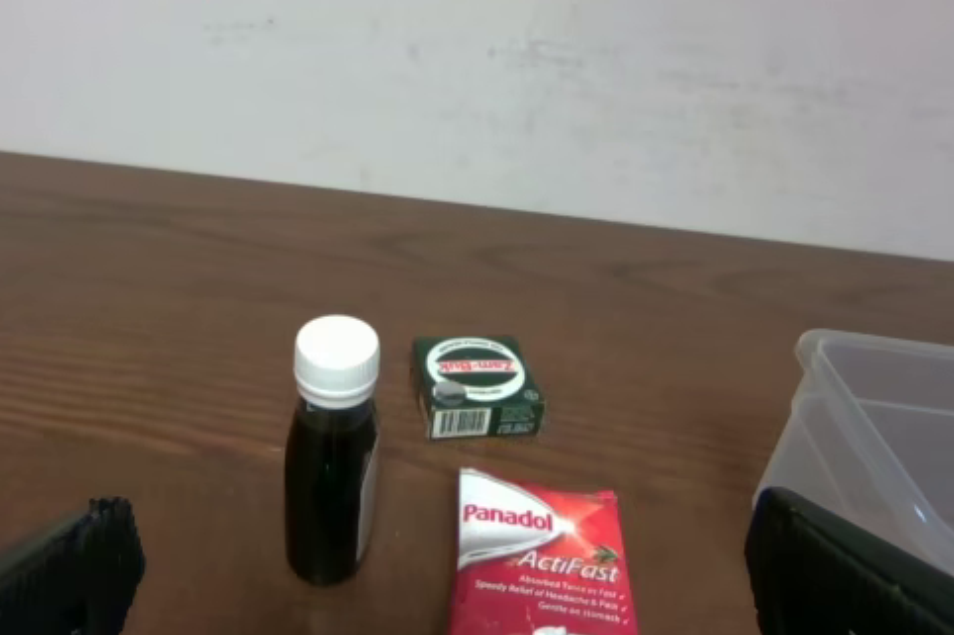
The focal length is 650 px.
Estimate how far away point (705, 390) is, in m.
0.41
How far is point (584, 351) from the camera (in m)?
0.43
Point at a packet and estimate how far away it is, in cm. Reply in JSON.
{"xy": [539, 602], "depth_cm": 23.3}
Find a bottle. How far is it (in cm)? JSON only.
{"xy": [333, 438], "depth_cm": 22.8}
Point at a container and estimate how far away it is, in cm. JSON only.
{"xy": [919, 442], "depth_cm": 31.2}
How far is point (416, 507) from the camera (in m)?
0.31
